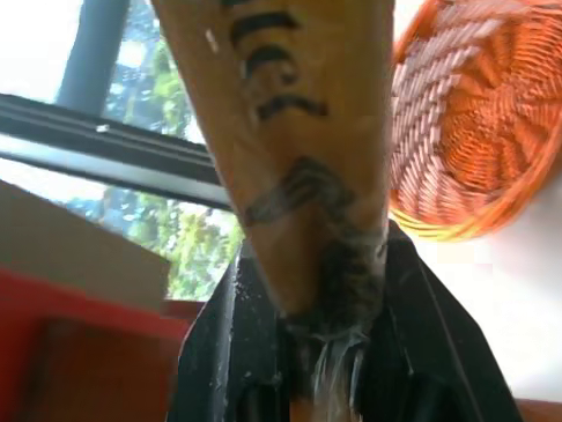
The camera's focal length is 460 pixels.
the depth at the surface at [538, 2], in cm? 29.2 centimetres
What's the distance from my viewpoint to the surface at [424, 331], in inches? 2.4 inches
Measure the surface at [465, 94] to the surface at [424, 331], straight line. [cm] 32.4 centimetres
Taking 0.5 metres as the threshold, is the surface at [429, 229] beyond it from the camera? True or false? false
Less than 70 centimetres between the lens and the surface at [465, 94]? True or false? true
